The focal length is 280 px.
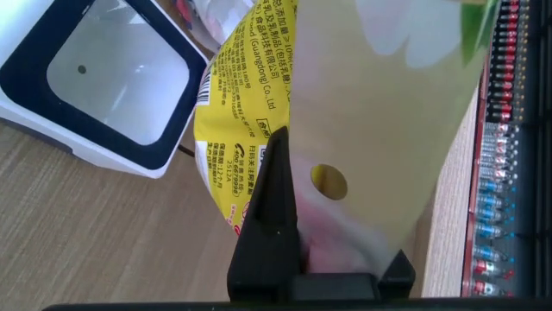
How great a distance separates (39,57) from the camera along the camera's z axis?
0.12 m
